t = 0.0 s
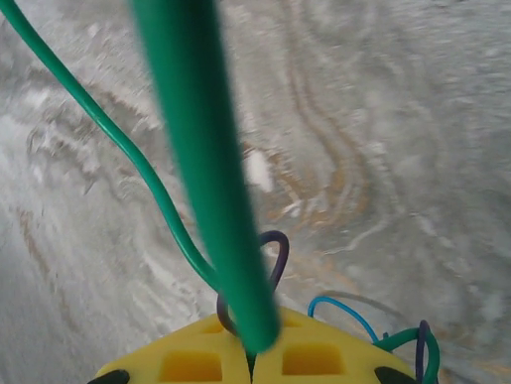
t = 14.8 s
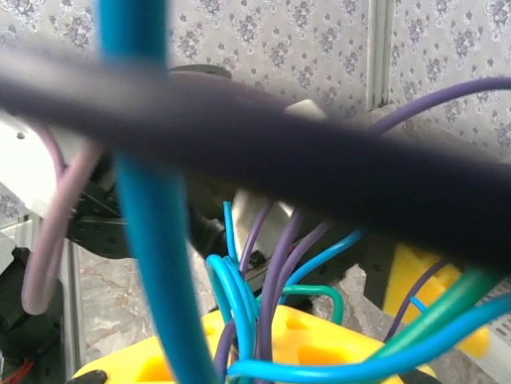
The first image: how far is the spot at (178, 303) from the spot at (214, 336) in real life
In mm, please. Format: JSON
{"result_mm": 130}
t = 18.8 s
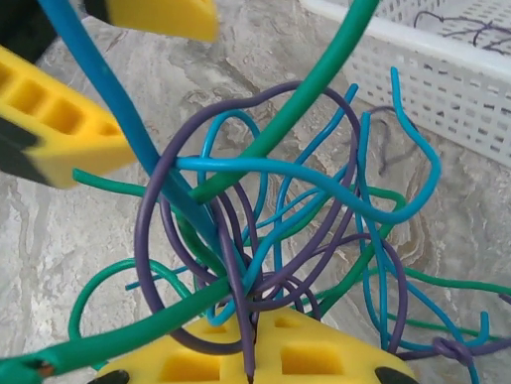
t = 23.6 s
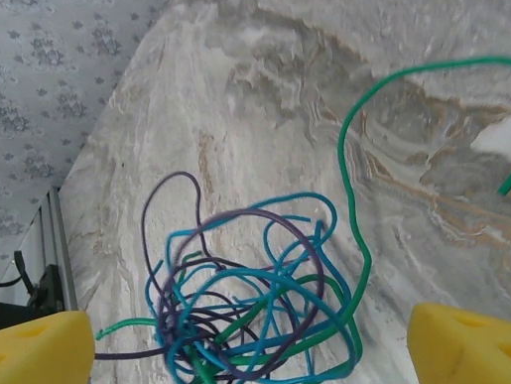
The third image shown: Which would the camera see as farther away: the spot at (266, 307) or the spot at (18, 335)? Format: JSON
{"result": "spot at (18, 335)"}
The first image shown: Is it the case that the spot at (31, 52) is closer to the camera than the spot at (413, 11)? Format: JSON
{"result": false}
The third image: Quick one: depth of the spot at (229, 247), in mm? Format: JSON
{"result_mm": 79}
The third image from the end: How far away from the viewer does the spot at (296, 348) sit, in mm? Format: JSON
{"result_mm": 73}
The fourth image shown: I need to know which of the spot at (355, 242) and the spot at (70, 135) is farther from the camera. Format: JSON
{"result": "spot at (70, 135)"}
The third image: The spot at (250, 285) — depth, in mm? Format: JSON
{"result_mm": 82}
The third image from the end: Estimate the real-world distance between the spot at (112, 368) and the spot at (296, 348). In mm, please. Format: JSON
{"result_mm": 33}
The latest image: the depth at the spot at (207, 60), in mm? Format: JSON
{"result_mm": 366}
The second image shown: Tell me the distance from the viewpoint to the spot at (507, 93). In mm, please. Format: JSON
{"result_mm": 630}
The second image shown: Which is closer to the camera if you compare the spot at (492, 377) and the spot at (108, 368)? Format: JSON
{"result": "spot at (108, 368)"}
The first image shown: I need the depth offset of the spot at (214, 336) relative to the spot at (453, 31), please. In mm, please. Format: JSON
{"result_mm": -61}
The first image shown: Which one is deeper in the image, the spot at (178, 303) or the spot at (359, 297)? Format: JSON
{"result": "spot at (178, 303)"}
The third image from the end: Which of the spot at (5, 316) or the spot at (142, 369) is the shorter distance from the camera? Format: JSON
{"result": "spot at (142, 369)"}
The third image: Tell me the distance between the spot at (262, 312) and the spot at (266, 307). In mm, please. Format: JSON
{"result_mm": 6}
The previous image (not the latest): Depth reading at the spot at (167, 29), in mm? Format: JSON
{"result_mm": 176}
